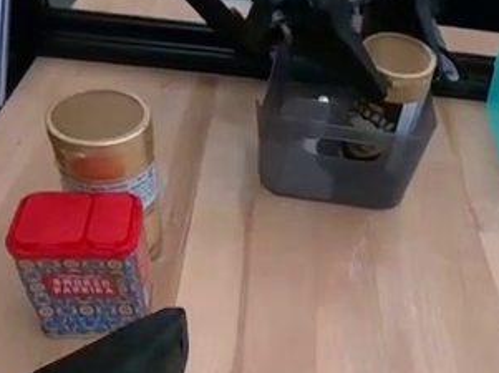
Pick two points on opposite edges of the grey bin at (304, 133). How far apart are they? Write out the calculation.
Actual size ≈ 12.7 cm
Edges: (257, 117), (416, 164)
Apparent size = √((416 - 257)² + (164 - 117)²) = 166 px
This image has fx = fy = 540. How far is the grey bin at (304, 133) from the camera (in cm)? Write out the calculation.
Depth = focal length · actual size / apparent size = 540 · 12.7 / 166 = 41.3 cm
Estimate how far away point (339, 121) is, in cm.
42.4
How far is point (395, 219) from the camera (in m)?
0.447
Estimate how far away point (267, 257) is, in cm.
40.0
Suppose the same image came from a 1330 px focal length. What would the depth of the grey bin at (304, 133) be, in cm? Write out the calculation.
Depth = focal length · actual size / apparent size = 1330 · 12.7 / 166 = 101.8 cm
